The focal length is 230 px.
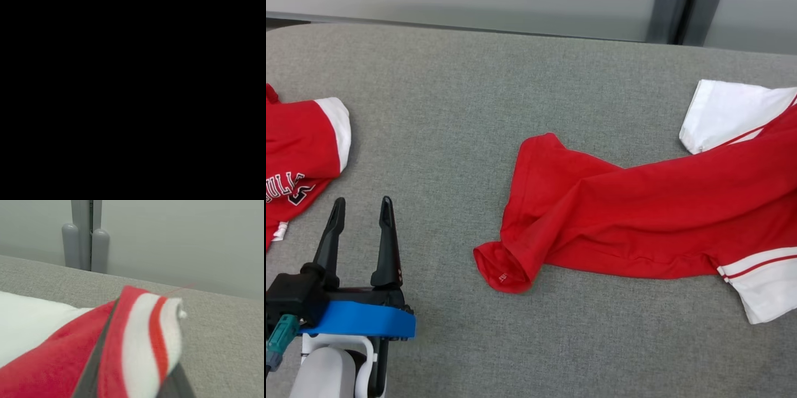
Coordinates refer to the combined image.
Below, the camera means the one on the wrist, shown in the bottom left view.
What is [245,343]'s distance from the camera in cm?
23.6

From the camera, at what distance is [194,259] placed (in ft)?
1.577

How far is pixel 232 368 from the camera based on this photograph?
0.214 metres

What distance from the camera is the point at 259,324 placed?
0.259 metres

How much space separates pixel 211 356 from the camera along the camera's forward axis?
21.8 centimetres

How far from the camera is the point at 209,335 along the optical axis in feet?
0.772

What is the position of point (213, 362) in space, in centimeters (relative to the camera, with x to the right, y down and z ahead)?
(7.7, 6.0, 21.4)

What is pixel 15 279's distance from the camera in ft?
0.804

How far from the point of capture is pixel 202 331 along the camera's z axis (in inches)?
9.33

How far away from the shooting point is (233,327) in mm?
249

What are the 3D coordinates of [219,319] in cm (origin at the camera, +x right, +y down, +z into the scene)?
(9.9, 2.3, 25.2)

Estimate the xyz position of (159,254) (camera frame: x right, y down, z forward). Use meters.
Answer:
(0.059, -0.097, 0.479)
